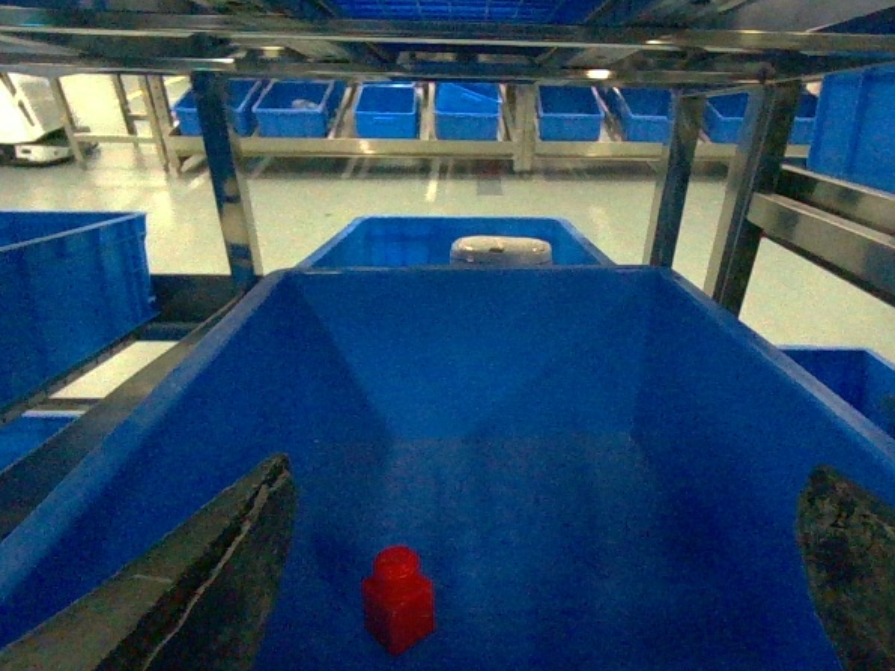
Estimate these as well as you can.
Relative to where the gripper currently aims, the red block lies 3 inches to the left and 9 inches down.
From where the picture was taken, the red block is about 14 inches away.
